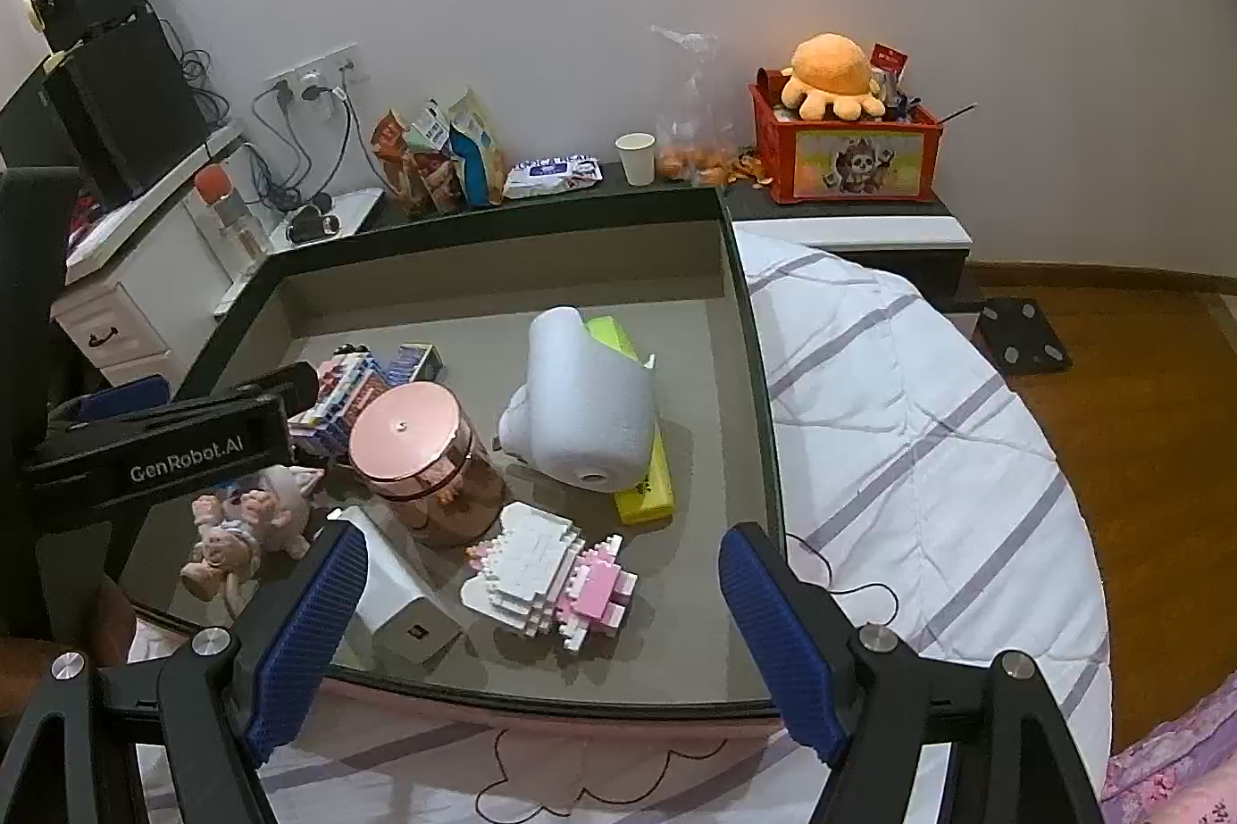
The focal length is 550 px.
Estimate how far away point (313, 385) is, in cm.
20.2
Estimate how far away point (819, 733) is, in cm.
6.2
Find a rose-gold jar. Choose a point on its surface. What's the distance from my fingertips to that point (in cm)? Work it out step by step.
Where the fingertips would meet: at (544, 538), depth ≈ 12.9 cm
Rose-gold jar: at (418, 453), depth ≈ 18.4 cm
Ahead = object depth − fingertip depth = 18.4 − 12.9 = 5.5 cm
Right of the fingertips ≈ -4.3 cm
Down from the fingertips ≈ -1.4 cm
Straight-line distance = √(ahead² + right² + down²) = √(5.5² + (-4.3)² + (-1.4)²) = 7.1 cm
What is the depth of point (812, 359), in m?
0.237
